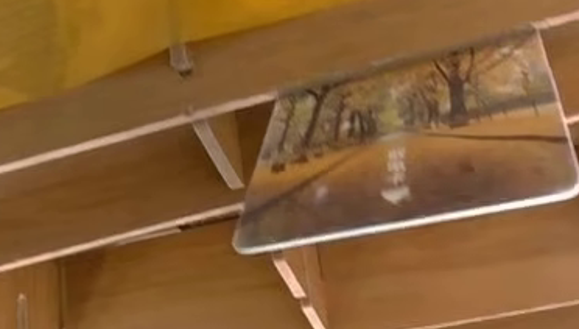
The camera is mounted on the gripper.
Q: What's the depth of the surface at column 550, row 159 in this frame in centimetres? Roughly is fine.
A: Approximately 11 cm
Q: How far into the scene is the room key card at column 408, row 144, counting from the camera in centimetres? Roughly is fine.
A: Approximately 13 cm
